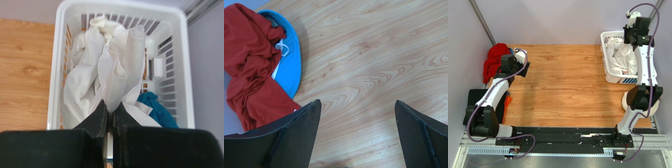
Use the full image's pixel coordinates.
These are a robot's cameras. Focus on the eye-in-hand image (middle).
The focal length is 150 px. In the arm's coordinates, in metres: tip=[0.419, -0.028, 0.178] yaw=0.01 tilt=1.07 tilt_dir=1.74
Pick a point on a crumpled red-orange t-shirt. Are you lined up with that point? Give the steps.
Crumpled red-orange t-shirt: pixel (246, 66)
Spot straight below the gripper: (381, 108)
Gap right in the image ≈ -0.264 m
Gap up in the image ≈ 0.081 m
Image right, in the arm's axes = (cos(yaw), sin(yaw)) = (cos(0.01), sin(0.01)) = (1.000, 0.010)
Image up, in the arm's axes = (-sin(yaw), cos(yaw)) = (-0.010, 1.000)
Move = gap right · image right + gap up · image up = -0.264 · (1.000, 0.010) + 0.081 · (-0.010, 1.000) = (-0.265, 0.078) m
New position = tip + move = (0.419, -0.028) + (-0.265, 0.078) = (0.154, 0.050) m
Distance to move = √((-0.265)² + 0.078²) = 0.276 m
Lined up (within 0.02 m)? 0.276 ≥ 0.02, so no
